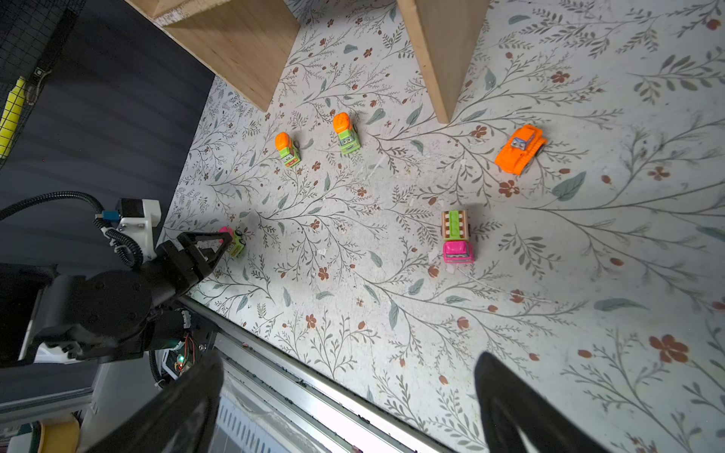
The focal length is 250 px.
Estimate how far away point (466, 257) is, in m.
0.264
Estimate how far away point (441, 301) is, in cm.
27.9
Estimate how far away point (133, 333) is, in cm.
25.6
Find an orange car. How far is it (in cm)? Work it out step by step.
Pixel: (527, 140)
Edges: (509, 139), (531, 158)
Size in pixels = sqrt((531 - 509)^2 + (158 - 139)^2) = 29 px
Physical size ≈ 2.9 cm
Depth = focal length * physical size / size in pixels = 250 * 2.9 / 29 = 25.0 cm
